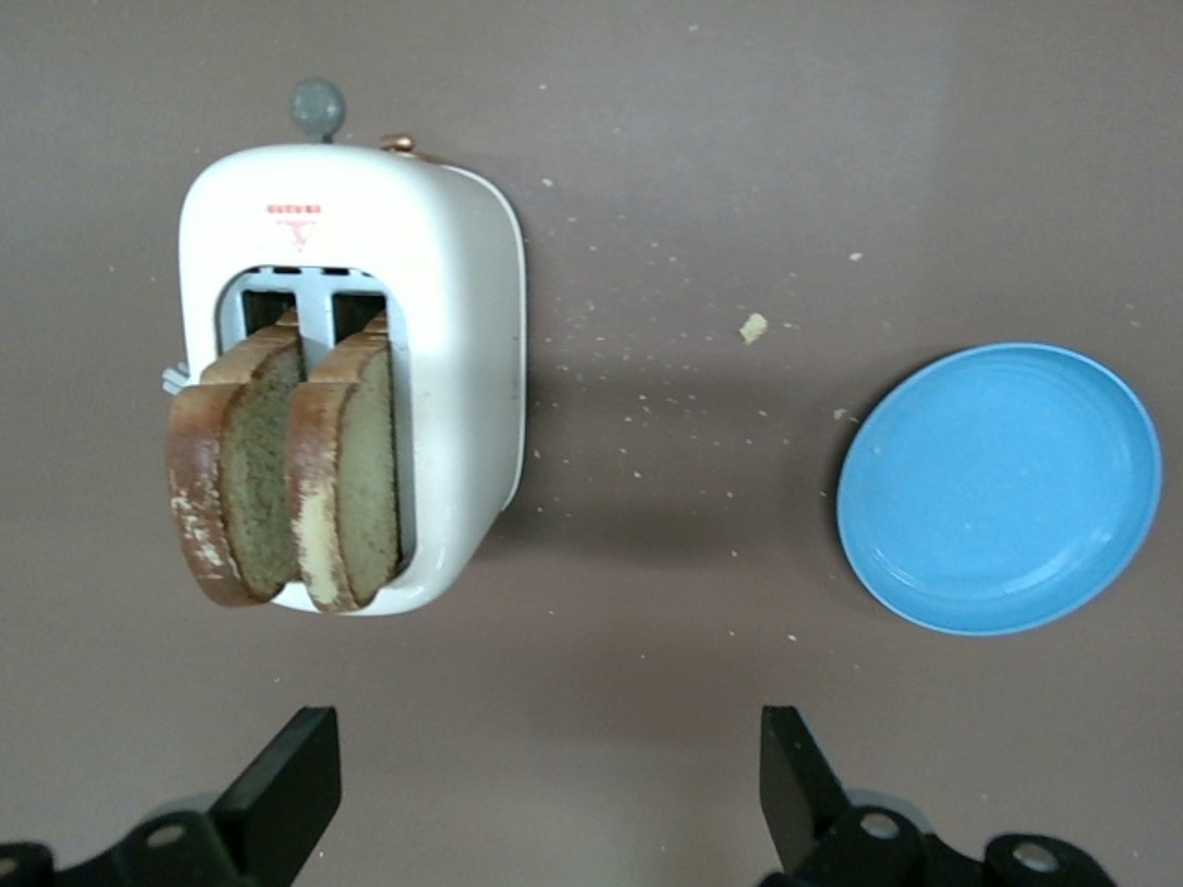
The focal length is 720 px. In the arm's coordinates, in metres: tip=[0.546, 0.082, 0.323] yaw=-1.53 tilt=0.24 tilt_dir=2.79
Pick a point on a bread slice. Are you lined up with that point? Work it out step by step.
Bread slice: at (342, 499)
Going straight down, the gripper lands at: (625, 394)
Error right in the image ≈ -0.096 m
Error up in the image ≈ 0.012 m, after correcting for the viewing angle (in raw pixels, the point is below the landing spot)
Image right, in the arm's axes = (cos(yaw), sin(yaw)) = (cos(-1.53), sin(-1.53)) = (0.041, -0.999)
Image up, in the arm's axes = (-sin(yaw), cos(yaw)) = (0.999, 0.041)
Move = error right × image right + error up × image up = -0.096 × (0.041, -0.999) + 0.012 × (0.999, 0.041) = (0.008, 0.096) m
New position = tip + move = (0.546, 0.082) + (0.008, 0.096) = (0.554, 0.178) m
Length of the move = √(0.008² + 0.096²) = 0.096 m
Lined up (within 0.02 m)? 0.096 ≥ 0.02, so no
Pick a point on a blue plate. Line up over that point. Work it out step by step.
Blue plate: at (1000, 485)
Going straight down, the gripper lands at: (625, 394)
Error right in the image ≈ 0.248 m
Error up in the image ≈ -0.060 m
Image right, in the arm's axes = (cos(yaw), sin(yaw)) = (cos(-1.53), sin(-1.53)) = (0.041, -0.999)
Image up, in the arm's axes = (-sin(yaw), cos(yaw)) = (0.999, 0.041)
Move = error right × image right + error up × image up = 0.248 × (0.041, -0.999) + (-0.060) × (0.999, 0.041) = (-0.050, -0.250) m
New position = tip + move = (0.546, 0.082) + (-0.050, -0.250) = (0.496, -0.168) m
Length of the move = √((-0.050)² + (-0.250)²) = 0.255 m
Already lined up (within 0.02 m)? 0.255 ≥ 0.02, so no
